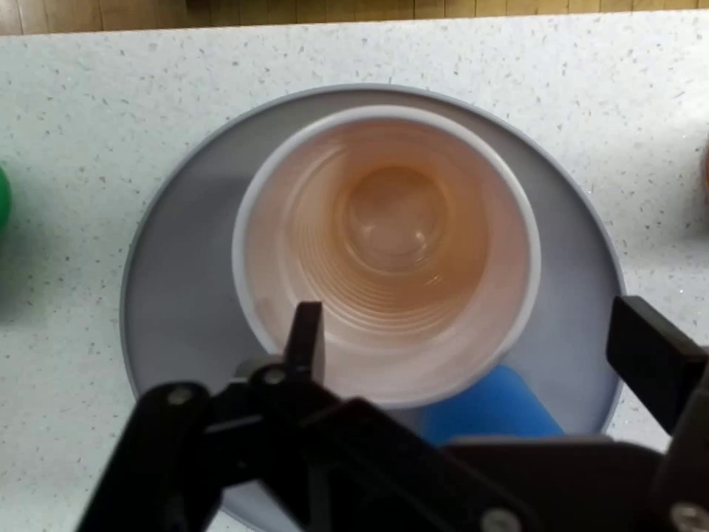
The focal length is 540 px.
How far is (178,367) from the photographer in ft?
1.01

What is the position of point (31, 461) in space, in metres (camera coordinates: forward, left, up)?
(0.345, 0.203, -0.123)

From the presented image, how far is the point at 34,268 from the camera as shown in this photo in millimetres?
311

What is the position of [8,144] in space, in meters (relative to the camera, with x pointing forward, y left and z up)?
(0.294, 0.186, 0.066)

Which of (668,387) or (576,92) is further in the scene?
(576,92)

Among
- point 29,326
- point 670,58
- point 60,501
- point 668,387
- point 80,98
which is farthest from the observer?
point 60,501

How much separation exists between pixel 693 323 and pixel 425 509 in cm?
26.5

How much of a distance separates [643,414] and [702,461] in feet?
0.81

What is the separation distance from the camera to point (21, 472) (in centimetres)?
34.7

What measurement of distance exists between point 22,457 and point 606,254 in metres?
0.36

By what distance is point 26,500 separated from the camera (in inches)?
13.89

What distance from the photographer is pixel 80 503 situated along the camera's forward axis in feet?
1.15

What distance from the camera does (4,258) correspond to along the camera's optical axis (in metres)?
0.31

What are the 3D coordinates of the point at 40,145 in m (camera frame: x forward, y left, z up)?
(0.292, 0.168, 0.065)

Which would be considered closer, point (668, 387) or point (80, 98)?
point (668, 387)

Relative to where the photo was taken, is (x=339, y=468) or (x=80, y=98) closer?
(x=339, y=468)

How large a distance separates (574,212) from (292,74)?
0.15 meters

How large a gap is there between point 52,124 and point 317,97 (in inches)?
5.75

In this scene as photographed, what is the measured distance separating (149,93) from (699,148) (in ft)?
0.90

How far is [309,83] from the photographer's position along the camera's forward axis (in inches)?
10.59

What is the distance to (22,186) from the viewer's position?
0.30 metres

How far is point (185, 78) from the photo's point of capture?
0.28 metres

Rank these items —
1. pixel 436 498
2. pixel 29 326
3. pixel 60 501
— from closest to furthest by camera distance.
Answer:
pixel 436 498
pixel 29 326
pixel 60 501
